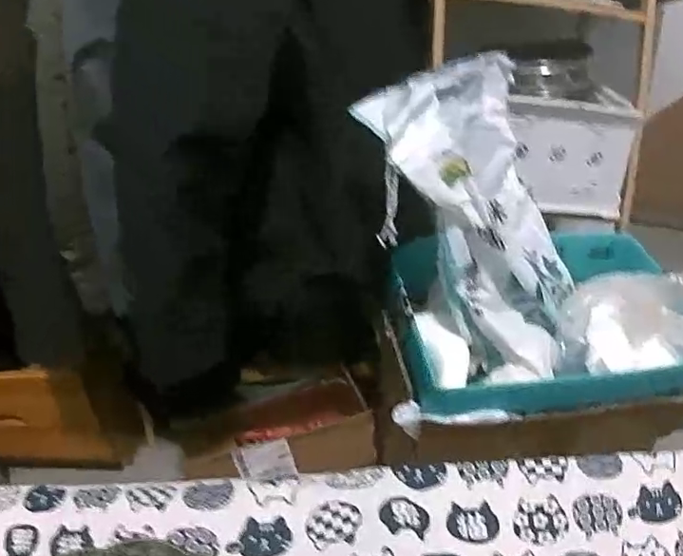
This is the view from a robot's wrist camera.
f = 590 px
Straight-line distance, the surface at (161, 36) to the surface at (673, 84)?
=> Estimated: 58.3 inches.
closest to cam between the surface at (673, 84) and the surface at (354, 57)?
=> The closer one is the surface at (354, 57).
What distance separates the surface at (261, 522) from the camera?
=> About 15.2 inches from the camera.
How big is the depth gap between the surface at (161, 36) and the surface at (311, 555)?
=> 5.0 inches more distance.
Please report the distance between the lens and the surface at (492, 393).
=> 20.9 inches.
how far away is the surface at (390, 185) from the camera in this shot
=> Its depth is about 21.1 inches.
